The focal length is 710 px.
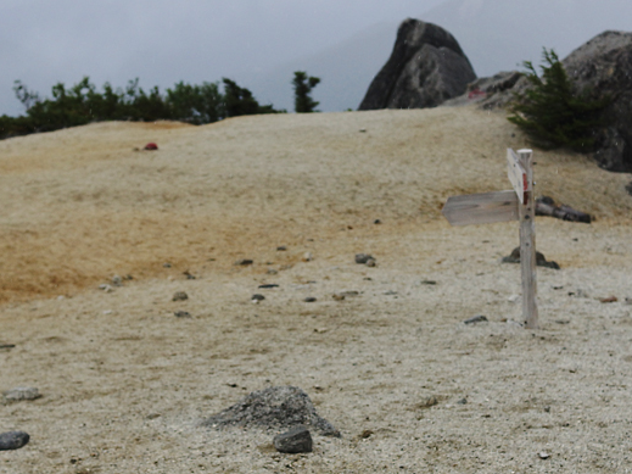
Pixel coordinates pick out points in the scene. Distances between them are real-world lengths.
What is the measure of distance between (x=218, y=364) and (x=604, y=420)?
2.93 m

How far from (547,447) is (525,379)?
3.88ft

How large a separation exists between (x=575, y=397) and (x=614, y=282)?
14.2ft

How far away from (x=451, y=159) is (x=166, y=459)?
13.4m

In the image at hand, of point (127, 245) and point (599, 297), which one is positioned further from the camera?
point (127, 245)

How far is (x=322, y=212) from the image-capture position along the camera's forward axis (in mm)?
13150

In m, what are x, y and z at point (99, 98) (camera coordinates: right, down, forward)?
(-10.88, -6.96, 36.03)

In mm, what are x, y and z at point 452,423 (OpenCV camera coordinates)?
(816, 1115, 4223)

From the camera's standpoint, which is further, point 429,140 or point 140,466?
point 429,140

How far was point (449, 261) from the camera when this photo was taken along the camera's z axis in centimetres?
975

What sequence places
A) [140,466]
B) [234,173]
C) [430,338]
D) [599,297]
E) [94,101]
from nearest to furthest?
[140,466] < [430,338] < [599,297] < [234,173] < [94,101]

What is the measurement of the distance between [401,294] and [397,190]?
6587mm

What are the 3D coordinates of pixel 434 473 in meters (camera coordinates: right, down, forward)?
(0.60, 1.20, 3.59)

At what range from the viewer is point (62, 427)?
452 cm

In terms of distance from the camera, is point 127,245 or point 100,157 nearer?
point 127,245

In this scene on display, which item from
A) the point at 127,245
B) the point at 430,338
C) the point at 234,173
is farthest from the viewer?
the point at 234,173

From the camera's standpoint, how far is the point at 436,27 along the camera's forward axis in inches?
1352

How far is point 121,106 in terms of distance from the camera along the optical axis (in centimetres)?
3460

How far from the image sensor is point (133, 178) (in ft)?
48.8

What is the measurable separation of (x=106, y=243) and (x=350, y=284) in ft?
14.4

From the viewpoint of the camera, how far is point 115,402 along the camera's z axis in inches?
194

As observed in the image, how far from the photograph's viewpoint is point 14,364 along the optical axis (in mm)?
6018

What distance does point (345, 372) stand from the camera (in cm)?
537
